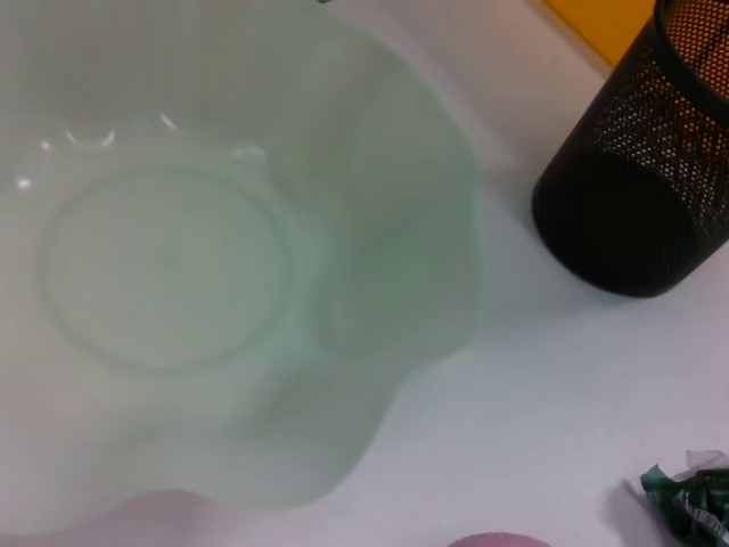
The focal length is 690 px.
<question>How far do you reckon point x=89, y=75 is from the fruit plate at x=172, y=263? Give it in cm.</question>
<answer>8.4 centimeters.</answer>
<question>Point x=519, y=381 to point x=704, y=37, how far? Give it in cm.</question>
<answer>16.0 centimeters.</answer>
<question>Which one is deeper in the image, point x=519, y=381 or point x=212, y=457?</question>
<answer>Point x=519, y=381.</answer>
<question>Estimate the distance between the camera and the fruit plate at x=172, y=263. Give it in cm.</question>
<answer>26.9 centimeters.</answer>
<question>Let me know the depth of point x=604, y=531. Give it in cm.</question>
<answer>25.1 centimeters.</answer>
